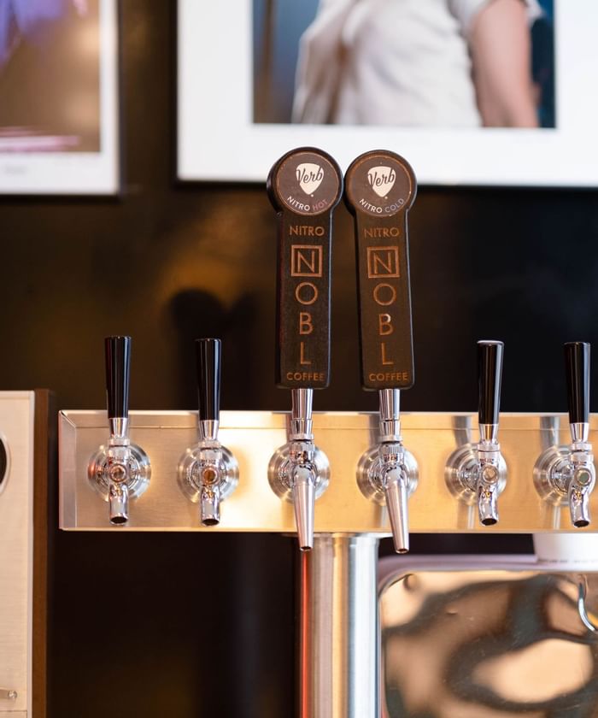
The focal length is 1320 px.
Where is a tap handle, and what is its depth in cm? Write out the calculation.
Location: (303, 263)
Opposite edges: (301, 386), (305, 147)
Apparent span = sqrt((305 - 301)**2 + (386 - 147)**2) = 239 px
Real span ~ 20.3 cm
Depth = focal length * real span / apparent span = 1320 * 20.3 / 239 = 112.1 cm
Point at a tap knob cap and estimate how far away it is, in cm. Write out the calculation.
Location: (489, 379)
Opposite edges: (489, 423), (490, 340)
Apparent span = sqrt((490 - 489)**2 + (423 - 340)**2) = 83 px
Real span ~ 7.4 cm
Depth = focal length * real span / apparent span = 1320 * 7.4 / 83 = 117.7 cm
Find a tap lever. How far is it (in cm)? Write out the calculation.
Location: (383, 267)
Opposite edges: (378, 150), (388, 388)
Apparent span = sqrt((388 - 378)**2 + (388 - 150)**2) = 238 px
Real span ~ 20.2 cm
Depth = focal length * real span / apparent span = 1320 * 20.2 / 238 = 112.0 cm
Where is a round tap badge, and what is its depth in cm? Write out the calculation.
Location: (306, 182)
Opposite edges: (268, 177), (342, 186)
Apparent span = sqrt((342 - 268)**2 + (186 - 177)**2) = 75 px
Real span ~ 6.3 cm
Depth = focal length * real span / apparent span = 1320 * 6.3 / 75 = 110.9 cm
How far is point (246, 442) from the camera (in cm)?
120.6
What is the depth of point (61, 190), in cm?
149.5
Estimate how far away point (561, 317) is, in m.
1.541
